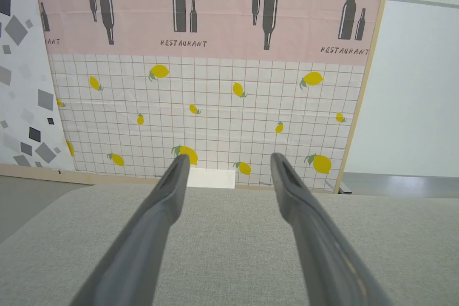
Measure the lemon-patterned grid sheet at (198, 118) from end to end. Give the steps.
Real size ≈ 122.3 cm
Edge pixels: (60, 110), (349, 128)
Size in pixels = √((349 - 60)² + (128 - 110)²) = 290 px
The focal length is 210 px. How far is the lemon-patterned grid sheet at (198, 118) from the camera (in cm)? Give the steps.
Depth = focal length · real size / size in pixels = 210 · 122.3 / 290 = 88.6 cm
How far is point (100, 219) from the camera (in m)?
0.33
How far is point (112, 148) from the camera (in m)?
0.94
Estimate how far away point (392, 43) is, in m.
0.84
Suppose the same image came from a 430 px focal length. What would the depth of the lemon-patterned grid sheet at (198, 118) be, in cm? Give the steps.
Depth = focal length · real size / size in pixels = 430 · 122.3 / 290 = 181.3 cm
